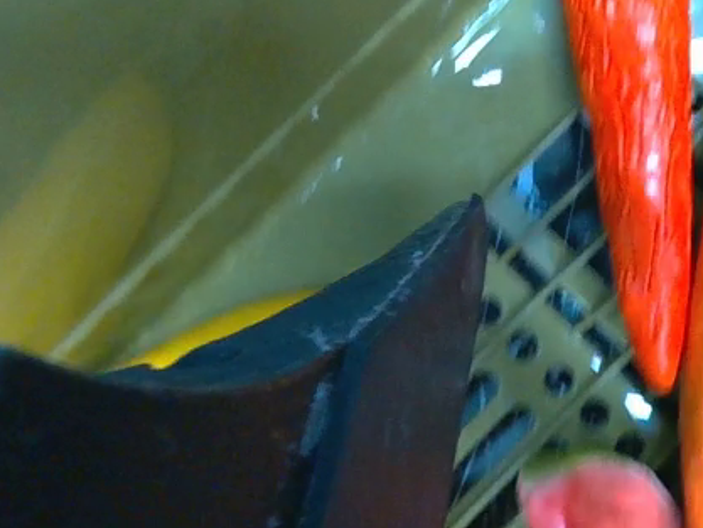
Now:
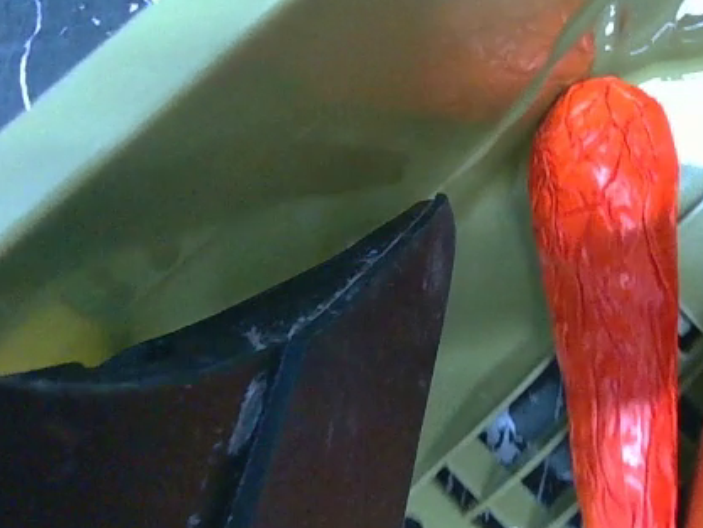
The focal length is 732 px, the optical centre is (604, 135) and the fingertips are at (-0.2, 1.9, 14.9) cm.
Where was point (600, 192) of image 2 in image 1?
out of view
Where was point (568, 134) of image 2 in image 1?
out of view
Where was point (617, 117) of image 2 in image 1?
out of view
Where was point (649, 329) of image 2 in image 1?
[667, 64]
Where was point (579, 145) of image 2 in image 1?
out of view
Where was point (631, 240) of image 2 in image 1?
out of view
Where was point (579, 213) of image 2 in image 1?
out of view
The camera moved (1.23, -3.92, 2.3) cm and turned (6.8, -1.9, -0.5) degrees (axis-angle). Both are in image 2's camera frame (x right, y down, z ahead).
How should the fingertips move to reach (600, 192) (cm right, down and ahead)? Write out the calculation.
Match in image 1: out of view, so can't triangulate
Depth ≈ 16.5 cm
Right of the camera = (x − centre x) × depth ÷ focal length = (600 − 604) × 16.5 ÷ 732 = -0.1 cm
Down from the camera = (y − centre y) × depth ÷ focal length = (192 − 135) × 16.5 ÷ 732 = 1.3 cm
Offset = (right, down, depth) − fingertips = (-0.1, 1.3, 16.5) − (-0.2, 1.9, 14.9) = (0.1, -0.6, 1.6) cm
Between the fingers? maybe
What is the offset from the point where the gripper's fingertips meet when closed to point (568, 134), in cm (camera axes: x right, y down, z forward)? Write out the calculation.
Match in image 1: out of view, so can't triangulate
Depth ≈ 16.7 cm
Right of the camera = (x − centre x) × depth ÷ focal length = (568 − 604) × 16.7 ÷ 732 = -0.8 cm
Down from the camera = (y − centre y) × depth ÷ focal length = (134 − 135) × 16.7 ÷ 732 = 0.0 cm
Offset = (right, down, depth) − fingertips = (-0.8, 0.0, 16.7) − (-0.2, 1.9, 14.9) = (-0.6, -1.9, 1.8) cm
Between the fingers? no
